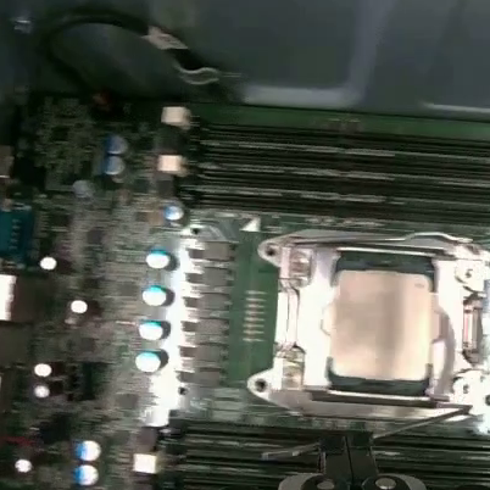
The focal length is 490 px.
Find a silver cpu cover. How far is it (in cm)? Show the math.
Location: (380, 310)
Opposite edges: (277, 318), (481, 330)
Span in pixels = sqrt((481 - 277)**2 + (330 - 318)**2) = 204 px
Actual span ~ 8.3 cm
Distance = focal length * actual span / span in pixels = 490 * 8.3 / 204 = 19.9 cm
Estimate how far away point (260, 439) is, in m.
0.193
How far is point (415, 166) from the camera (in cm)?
20.6
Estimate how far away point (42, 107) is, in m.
0.208
